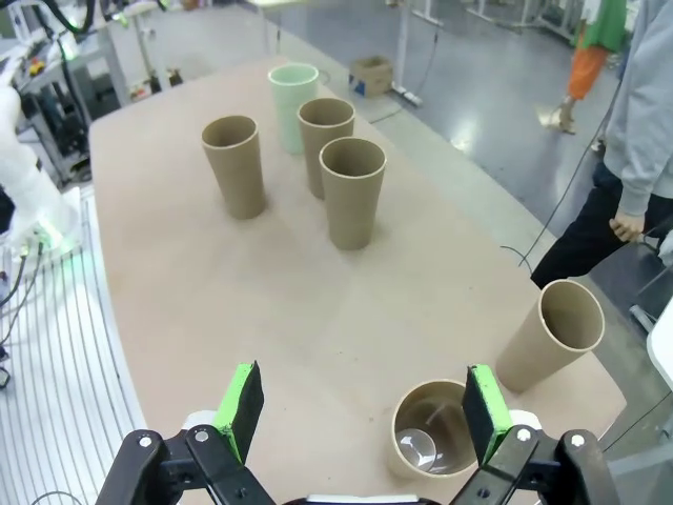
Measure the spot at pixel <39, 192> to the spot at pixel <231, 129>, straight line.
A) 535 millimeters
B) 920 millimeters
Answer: A) 535 millimeters
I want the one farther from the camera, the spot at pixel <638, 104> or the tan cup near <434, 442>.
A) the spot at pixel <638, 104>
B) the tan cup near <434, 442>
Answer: A) the spot at pixel <638, 104>
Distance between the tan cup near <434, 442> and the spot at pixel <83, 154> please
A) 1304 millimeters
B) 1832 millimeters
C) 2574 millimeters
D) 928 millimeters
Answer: C) 2574 millimeters
